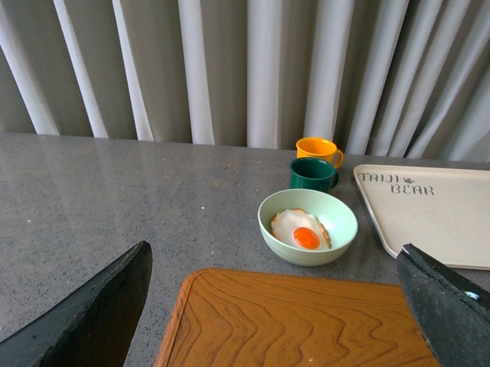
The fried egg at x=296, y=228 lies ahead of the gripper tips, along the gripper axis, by 256 mm.
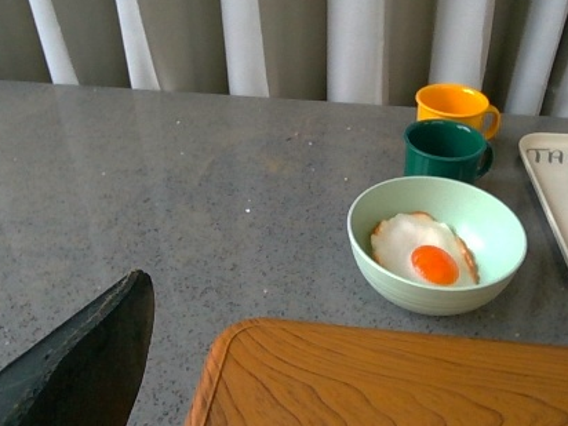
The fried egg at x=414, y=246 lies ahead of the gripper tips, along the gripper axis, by 261 mm.
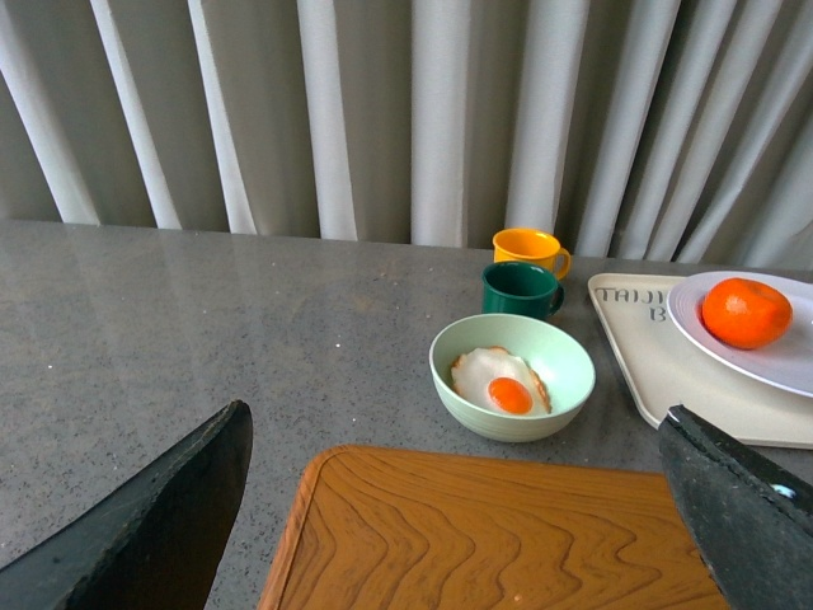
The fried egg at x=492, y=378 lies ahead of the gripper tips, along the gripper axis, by 261 mm.
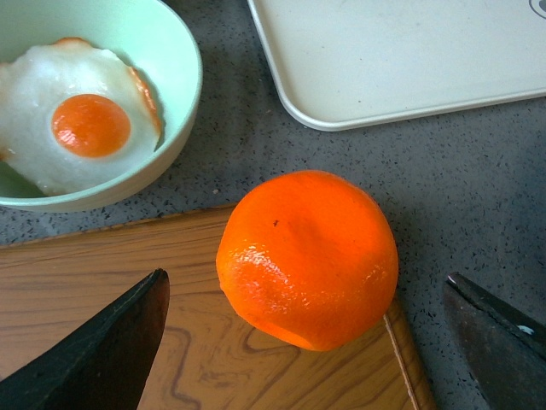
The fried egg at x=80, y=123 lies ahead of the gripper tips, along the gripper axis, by 93 mm.
